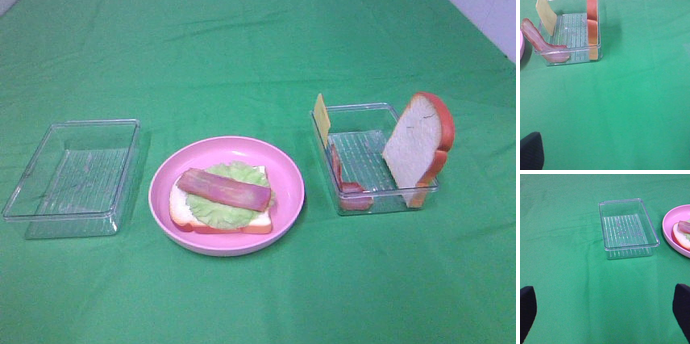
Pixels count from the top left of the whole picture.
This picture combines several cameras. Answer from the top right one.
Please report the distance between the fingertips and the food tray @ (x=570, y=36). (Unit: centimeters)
40.4
